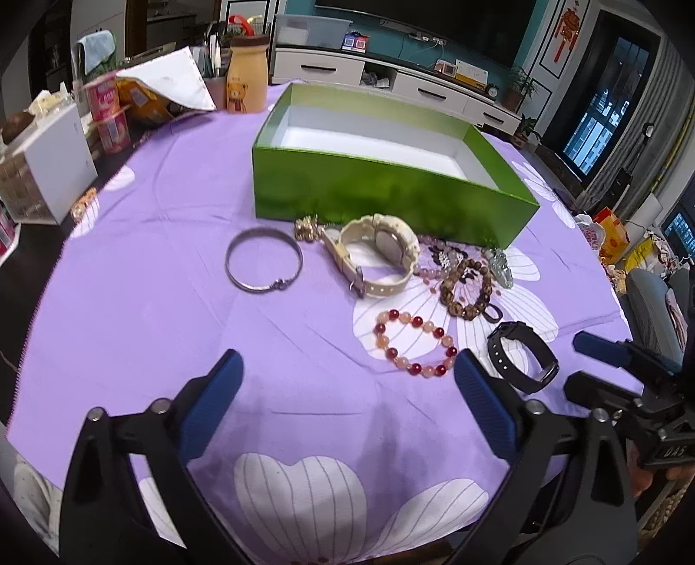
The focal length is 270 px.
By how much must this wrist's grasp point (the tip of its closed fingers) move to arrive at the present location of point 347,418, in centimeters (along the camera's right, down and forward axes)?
(0.0, 5.4, 1.8)

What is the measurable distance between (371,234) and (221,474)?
209mm

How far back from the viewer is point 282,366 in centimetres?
16.0

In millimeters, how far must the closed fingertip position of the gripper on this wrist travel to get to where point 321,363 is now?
46

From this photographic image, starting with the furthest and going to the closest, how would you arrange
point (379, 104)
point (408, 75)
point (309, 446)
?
point (408, 75), point (379, 104), point (309, 446)

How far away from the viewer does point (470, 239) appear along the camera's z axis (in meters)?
0.260

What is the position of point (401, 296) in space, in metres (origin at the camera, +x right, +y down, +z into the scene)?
(0.043, 0.016, 0.210)

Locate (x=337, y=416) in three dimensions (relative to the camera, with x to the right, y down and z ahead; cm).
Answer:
(-0.6, 8.7, 14.8)

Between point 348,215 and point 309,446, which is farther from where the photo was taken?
point 348,215

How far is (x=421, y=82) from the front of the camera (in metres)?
1.494

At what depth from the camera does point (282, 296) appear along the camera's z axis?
18.9 cm

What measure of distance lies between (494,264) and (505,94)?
2519mm

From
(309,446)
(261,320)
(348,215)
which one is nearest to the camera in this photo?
(309,446)

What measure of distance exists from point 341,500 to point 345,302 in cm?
13.9

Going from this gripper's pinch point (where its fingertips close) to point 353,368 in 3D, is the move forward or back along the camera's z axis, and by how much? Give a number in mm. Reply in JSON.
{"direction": "forward", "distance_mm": 38}

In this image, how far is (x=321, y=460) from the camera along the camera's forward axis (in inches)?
5.11

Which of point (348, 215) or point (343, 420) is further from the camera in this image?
point (348, 215)

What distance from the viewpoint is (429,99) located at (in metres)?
1.610

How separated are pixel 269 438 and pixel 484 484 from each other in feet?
0.507

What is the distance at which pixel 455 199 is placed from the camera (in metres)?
0.215

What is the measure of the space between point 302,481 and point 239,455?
4.0 centimetres

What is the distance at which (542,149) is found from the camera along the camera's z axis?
2145 millimetres

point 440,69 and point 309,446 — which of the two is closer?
point 309,446

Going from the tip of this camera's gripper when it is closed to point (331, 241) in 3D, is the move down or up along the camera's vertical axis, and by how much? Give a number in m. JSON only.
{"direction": "up", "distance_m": 0.061}

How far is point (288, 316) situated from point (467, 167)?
0.340 meters

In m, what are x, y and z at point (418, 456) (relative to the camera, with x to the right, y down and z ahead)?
(0.046, 0.117, 0.139)

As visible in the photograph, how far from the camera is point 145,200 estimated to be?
21.3cm
